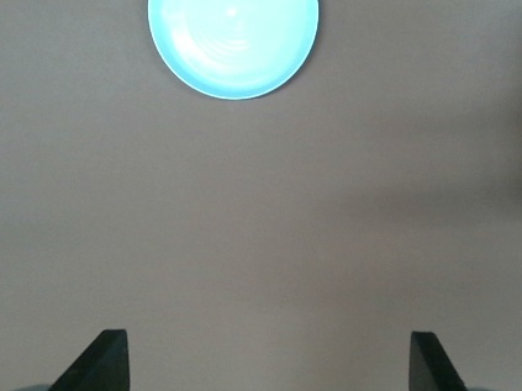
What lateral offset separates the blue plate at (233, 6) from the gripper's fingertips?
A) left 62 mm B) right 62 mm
A)
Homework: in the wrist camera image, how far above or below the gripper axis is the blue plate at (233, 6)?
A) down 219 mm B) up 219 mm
B)
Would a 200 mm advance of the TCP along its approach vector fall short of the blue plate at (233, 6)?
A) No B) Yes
B)
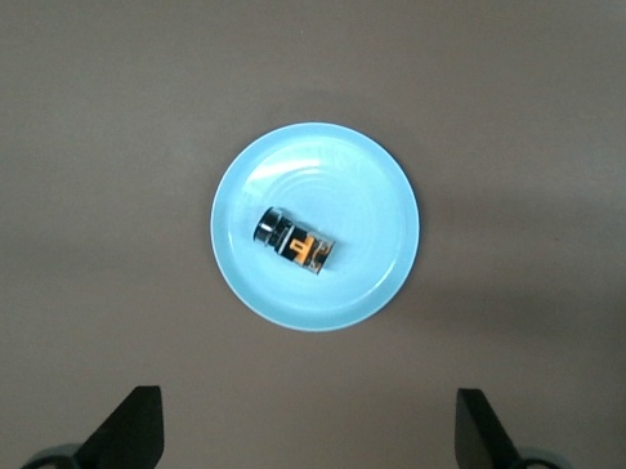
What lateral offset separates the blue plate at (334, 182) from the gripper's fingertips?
Right 4 mm
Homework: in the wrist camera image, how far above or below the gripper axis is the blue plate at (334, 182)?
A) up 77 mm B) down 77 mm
A)
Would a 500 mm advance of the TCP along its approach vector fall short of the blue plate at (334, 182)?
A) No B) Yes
A)
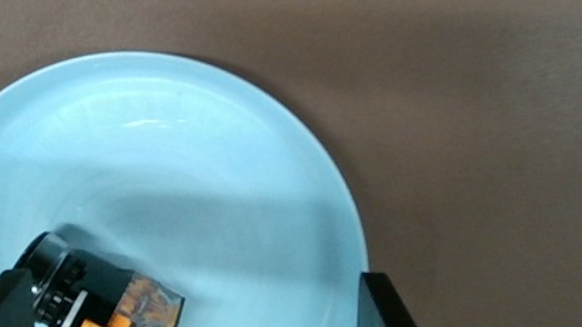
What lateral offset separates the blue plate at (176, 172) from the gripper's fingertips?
Left 12 mm
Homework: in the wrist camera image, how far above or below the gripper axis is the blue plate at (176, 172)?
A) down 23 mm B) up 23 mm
B)
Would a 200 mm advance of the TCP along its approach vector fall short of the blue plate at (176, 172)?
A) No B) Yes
A)
